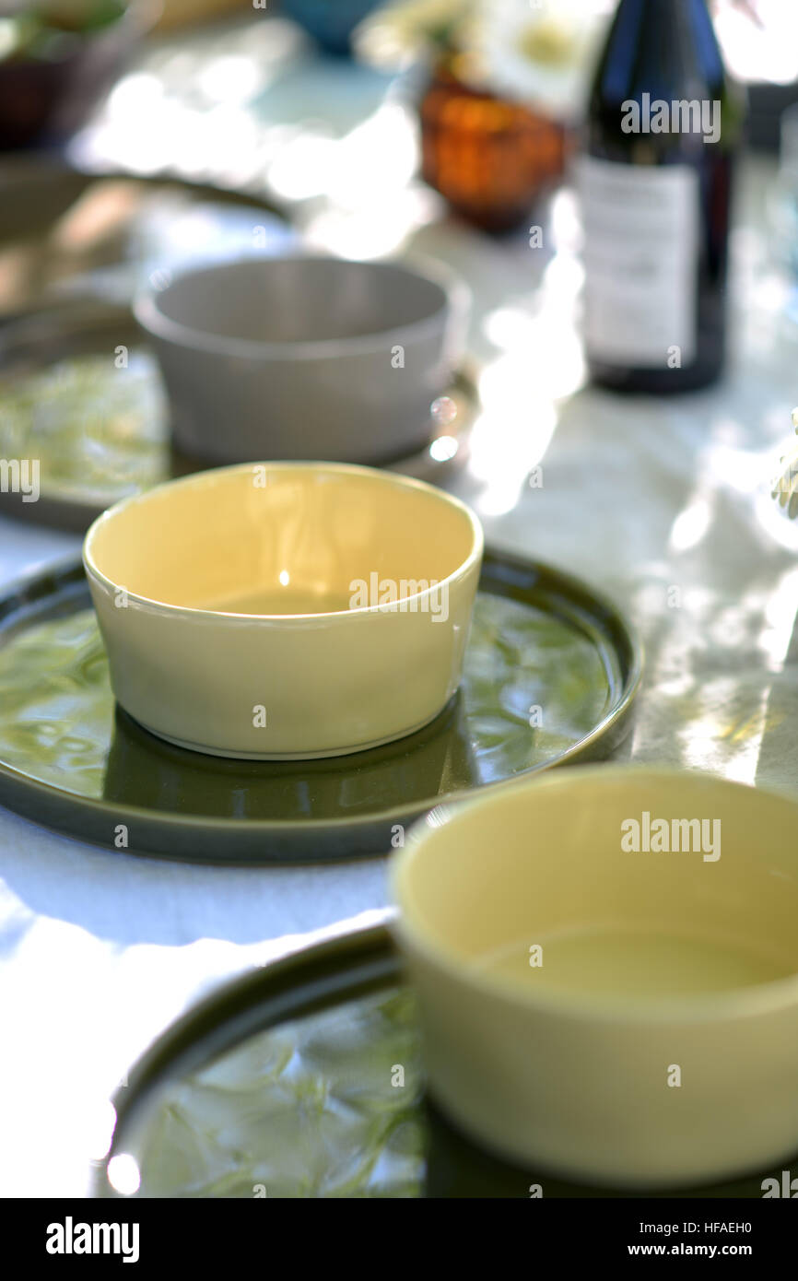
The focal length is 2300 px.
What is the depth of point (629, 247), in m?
1.158
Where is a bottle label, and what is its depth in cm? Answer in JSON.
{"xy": [640, 262], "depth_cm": 116.0}
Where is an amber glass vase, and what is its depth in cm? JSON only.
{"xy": [486, 151], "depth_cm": 141.4}
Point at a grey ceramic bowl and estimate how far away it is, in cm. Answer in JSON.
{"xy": [306, 358], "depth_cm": 103.6}
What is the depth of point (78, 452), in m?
1.108
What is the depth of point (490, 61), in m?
1.341
